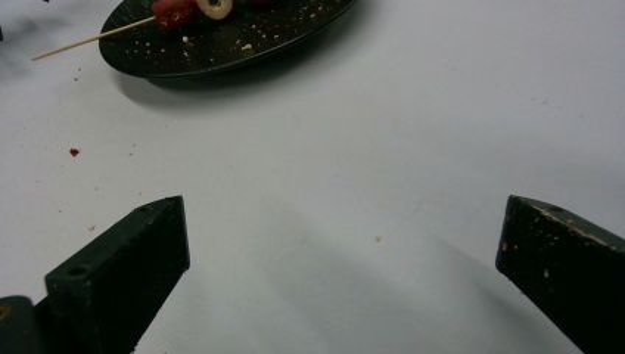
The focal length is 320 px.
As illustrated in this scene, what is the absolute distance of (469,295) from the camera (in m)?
0.107

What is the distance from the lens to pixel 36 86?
0.261 meters

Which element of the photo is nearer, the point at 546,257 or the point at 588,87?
the point at 546,257

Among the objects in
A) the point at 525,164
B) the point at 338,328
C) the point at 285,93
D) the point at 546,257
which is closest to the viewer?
the point at 546,257

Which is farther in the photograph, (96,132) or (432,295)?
(96,132)

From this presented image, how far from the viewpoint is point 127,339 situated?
64 millimetres

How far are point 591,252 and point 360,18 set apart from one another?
207 mm

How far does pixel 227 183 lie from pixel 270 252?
46mm

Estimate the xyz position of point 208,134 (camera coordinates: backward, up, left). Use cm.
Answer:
(-18.2, 2.4, 5.9)

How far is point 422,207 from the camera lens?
12.9cm

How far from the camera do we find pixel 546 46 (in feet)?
0.562

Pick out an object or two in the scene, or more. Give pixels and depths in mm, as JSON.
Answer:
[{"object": "plate", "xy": [295, 33], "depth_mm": 192}]

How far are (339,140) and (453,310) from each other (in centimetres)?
8.9

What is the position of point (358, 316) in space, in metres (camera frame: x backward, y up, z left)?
(-0.110, -0.048, -0.016)

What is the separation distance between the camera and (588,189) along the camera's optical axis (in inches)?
4.72

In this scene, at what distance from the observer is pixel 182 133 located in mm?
187

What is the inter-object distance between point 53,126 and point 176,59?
0.099m

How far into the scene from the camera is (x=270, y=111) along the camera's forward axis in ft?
0.604
